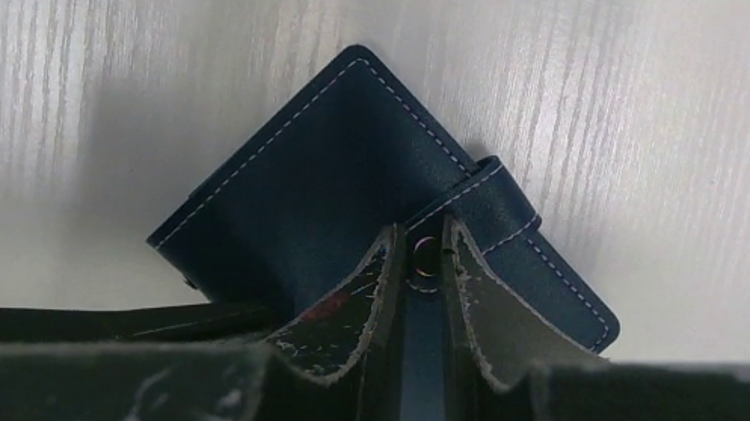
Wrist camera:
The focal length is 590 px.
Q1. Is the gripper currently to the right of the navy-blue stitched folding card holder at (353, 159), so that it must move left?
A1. Yes

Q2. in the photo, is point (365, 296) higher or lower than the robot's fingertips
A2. Lower

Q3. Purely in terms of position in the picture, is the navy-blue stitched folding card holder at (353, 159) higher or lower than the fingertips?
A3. Higher

